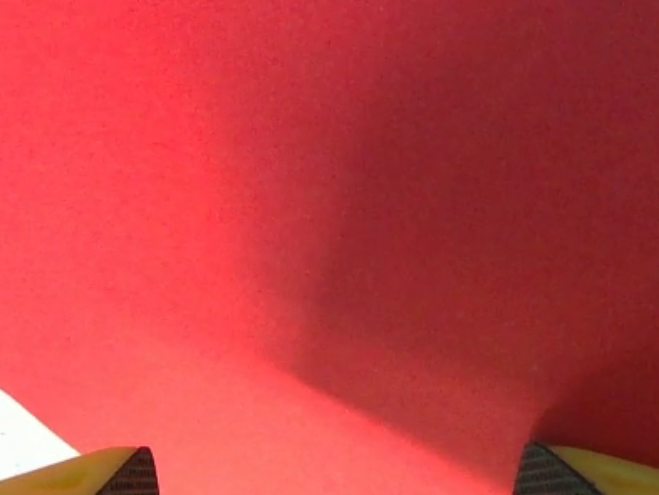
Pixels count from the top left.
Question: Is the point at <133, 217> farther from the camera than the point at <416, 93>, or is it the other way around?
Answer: It's the point at <133, 217>.

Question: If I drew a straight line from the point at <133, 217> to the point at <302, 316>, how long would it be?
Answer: roughly 1.5 inches

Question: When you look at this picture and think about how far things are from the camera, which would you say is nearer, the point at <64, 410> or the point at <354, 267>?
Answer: The point at <354, 267>.

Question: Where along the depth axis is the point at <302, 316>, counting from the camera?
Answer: It's roughly 4.2 inches from the lens.

